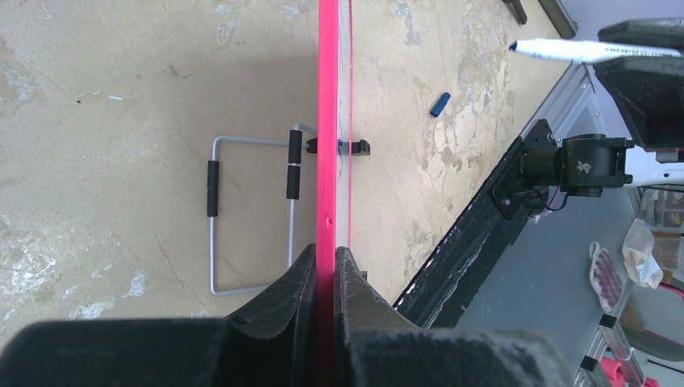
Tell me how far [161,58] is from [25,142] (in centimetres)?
12.1

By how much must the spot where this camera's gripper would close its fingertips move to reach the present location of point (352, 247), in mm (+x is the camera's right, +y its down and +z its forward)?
(13, 37, 269)

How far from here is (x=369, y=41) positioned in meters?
0.42

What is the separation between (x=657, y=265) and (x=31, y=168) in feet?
3.72

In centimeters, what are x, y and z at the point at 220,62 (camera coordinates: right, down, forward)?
(-12.1, -12.8, 32.9)

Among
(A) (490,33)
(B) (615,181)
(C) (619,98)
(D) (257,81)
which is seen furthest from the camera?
(A) (490,33)

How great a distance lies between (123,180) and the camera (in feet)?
0.95

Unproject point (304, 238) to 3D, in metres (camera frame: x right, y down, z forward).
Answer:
(-0.047, 0.046, 0.381)

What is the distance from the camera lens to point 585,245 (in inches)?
28.57

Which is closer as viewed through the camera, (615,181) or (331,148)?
(331,148)

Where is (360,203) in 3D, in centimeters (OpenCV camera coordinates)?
(1.6, 0.8, 42.2)

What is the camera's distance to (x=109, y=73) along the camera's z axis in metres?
0.28

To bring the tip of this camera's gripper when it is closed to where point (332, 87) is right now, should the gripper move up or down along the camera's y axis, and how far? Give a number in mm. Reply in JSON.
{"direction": "up", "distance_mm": 59}

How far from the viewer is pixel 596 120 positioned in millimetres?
732

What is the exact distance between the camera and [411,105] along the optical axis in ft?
1.51

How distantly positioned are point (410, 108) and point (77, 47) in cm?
35.1

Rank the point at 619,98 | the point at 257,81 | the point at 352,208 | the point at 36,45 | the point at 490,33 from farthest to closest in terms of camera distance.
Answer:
the point at 490,33
the point at 352,208
the point at 257,81
the point at 36,45
the point at 619,98

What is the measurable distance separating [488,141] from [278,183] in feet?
1.17

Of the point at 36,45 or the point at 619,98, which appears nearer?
the point at 619,98

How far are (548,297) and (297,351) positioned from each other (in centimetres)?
72.6

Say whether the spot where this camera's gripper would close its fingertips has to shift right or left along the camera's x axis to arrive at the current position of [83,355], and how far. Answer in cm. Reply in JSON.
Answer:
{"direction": "left", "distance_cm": 1.6}

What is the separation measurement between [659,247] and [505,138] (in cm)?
62.2

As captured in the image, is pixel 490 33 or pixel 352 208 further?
pixel 490 33

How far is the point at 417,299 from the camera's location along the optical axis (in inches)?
18.69

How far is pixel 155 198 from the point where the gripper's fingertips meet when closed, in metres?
0.23

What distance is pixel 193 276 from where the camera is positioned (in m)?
0.32

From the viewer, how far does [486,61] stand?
537 mm
